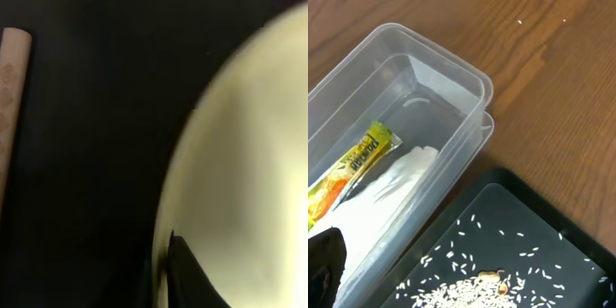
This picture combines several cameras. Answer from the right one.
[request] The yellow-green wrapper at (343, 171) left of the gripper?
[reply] yes
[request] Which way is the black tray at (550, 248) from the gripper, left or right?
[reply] I'd say right.
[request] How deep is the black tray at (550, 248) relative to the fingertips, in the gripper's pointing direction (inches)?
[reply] 5.8in or so.
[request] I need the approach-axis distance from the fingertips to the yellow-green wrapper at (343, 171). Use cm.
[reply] Roughly 18.7cm ahead of the tips.
